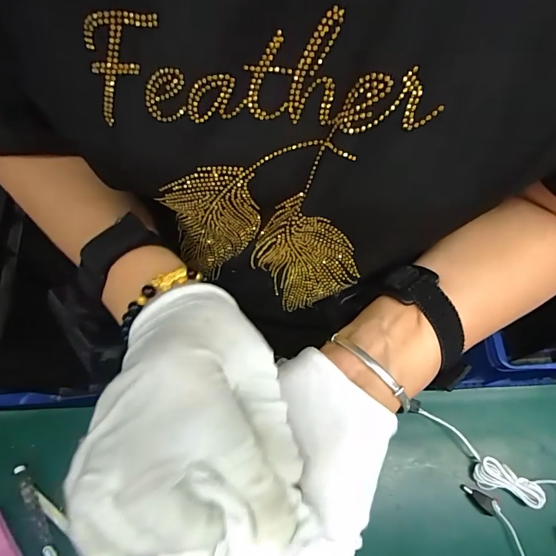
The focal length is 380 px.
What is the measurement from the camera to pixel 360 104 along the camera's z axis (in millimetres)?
145

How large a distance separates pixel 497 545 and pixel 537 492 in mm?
73

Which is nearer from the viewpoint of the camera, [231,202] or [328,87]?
[328,87]

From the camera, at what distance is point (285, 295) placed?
0.276 metres

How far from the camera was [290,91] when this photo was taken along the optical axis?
0.160 meters

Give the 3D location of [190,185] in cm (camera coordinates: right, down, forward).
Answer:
(-4.4, -4.7, 20.0)

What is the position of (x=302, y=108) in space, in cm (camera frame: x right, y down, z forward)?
(1.0, -7.0, 16.3)

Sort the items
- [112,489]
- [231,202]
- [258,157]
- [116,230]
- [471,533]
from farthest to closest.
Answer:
1. [471,533]
2. [116,230]
3. [231,202]
4. [258,157]
5. [112,489]

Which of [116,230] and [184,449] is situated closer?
[184,449]

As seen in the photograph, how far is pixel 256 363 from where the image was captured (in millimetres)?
196

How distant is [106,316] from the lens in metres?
0.259

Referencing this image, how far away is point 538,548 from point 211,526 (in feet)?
1.388

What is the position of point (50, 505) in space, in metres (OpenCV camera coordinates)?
(-0.267, 0.268, 0.445)

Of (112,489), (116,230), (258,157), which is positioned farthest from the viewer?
(116,230)

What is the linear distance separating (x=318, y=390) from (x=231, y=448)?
57 mm

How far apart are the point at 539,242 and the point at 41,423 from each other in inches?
22.71

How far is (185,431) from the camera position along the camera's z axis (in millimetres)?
160

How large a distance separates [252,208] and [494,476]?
410 mm

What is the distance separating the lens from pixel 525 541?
0.381 meters

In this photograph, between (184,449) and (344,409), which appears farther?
(344,409)

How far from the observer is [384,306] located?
231 millimetres

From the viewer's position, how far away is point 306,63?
5.99 inches

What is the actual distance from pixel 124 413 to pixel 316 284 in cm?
13.8
